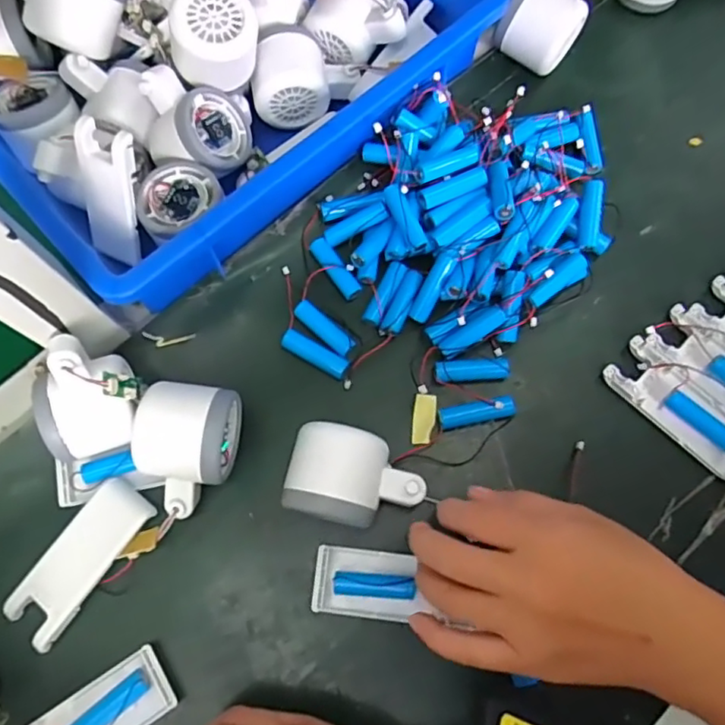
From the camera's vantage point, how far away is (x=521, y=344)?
0.418m

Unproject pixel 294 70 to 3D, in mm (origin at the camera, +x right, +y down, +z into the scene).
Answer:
(-50, -216, 436)

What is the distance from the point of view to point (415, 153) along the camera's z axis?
432 millimetres

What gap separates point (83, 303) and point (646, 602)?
341mm

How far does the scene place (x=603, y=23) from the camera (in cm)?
52.1

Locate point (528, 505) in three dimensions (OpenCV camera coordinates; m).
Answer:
(0.085, 0.073, 0.309)

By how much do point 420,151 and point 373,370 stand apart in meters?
0.165

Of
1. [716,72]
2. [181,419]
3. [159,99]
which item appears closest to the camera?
[181,419]

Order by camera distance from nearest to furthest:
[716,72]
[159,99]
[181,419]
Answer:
[181,419] → [159,99] → [716,72]

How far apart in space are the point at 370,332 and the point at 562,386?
0.453 ft

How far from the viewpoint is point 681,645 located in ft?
0.882

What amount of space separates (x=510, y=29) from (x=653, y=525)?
37.9cm

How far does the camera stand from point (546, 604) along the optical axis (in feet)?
0.921

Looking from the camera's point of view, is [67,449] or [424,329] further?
[424,329]

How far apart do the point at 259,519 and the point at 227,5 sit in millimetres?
342

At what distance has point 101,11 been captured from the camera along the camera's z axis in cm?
40.8

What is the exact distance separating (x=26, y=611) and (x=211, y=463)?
0.160m

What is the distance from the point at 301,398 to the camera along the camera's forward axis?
41.7 cm

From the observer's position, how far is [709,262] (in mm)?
435

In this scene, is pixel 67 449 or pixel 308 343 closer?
pixel 67 449

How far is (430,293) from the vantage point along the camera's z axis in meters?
0.424

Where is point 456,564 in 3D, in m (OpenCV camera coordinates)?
(0.047, 0.101, 0.303)

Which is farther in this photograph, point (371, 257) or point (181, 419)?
point (371, 257)
